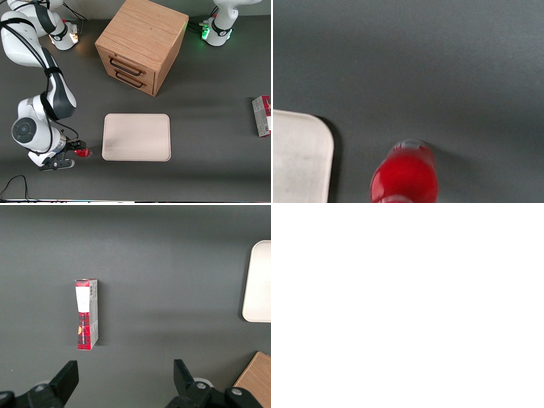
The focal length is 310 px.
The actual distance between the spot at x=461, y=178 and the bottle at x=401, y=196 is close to 0.18 meters.
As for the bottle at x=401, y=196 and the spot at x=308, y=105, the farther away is the spot at x=308, y=105.
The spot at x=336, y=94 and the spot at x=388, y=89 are 0.06 meters apart.
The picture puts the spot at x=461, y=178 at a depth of 0.34 meters.
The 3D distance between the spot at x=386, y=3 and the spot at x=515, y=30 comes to 0.14 meters.
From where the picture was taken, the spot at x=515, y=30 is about 0.33 meters away.
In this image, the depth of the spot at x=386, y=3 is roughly 0.33 meters.
